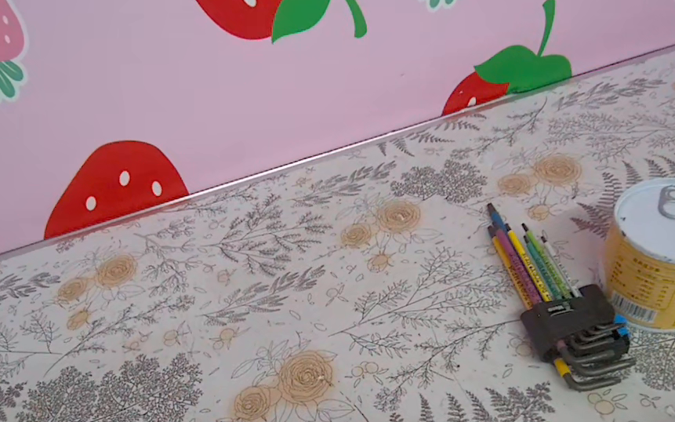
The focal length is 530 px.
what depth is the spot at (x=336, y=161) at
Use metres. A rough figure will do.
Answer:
In this image, the depth of the spot at (x=336, y=161) is roughly 0.55 m.
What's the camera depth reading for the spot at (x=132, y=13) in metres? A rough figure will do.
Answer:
Along the camera's viewing axis, the spot at (x=132, y=13) is 0.48 m out.
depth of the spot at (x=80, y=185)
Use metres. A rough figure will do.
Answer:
The spot at (x=80, y=185) is at a depth of 0.54 m.
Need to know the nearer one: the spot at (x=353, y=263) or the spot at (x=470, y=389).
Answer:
In the comparison between the spot at (x=353, y=263) and the spot at (x=470, y=389), the closer to the camera is the spot at (x=470, y=389).
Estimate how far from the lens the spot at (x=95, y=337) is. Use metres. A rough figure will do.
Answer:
The photo places the spot at (x=95, y=337) at a depth of 0.42 m.
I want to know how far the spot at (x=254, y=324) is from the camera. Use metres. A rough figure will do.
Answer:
From the lens, the spot at (x=254, y=324) is about 0.41 m away.
